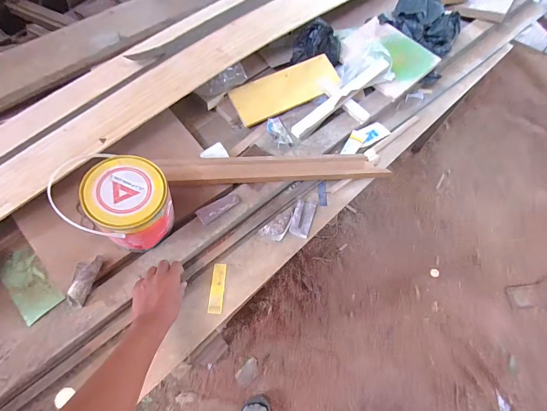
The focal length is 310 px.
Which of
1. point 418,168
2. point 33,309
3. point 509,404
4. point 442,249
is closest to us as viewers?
point 33,309

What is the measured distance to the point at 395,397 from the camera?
124.7 cm

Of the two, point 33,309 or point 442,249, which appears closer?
point 33,309

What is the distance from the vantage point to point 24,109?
0.80 meters

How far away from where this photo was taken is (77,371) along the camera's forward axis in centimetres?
60.8

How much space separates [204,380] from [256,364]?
21.0 centimetres

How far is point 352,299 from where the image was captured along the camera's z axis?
1.45m

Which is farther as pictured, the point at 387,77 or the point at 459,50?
the point at 459,50

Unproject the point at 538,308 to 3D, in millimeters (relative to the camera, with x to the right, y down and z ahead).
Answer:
(1188, 462, 1401)

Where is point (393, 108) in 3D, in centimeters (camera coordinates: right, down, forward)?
(37.9, -30.6, 98.4)

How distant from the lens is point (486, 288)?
1479mm

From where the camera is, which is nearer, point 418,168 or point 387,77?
point 387,77

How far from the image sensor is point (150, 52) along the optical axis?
0.86 meters

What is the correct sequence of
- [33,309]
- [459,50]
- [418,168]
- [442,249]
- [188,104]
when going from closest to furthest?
[33,309] < [188,104] < [459,50] < [442,249] < [418,168]

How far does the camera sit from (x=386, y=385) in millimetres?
1265

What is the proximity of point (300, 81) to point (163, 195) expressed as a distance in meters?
0.58

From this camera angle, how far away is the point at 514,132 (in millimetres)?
1704

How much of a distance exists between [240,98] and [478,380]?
1456 mm

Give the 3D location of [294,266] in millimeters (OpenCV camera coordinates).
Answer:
(99, 289, 1475)

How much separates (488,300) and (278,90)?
4.465 feet

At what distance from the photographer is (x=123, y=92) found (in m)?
0.78

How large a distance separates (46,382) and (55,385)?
0.02 meters

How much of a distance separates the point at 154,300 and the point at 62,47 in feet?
3.05
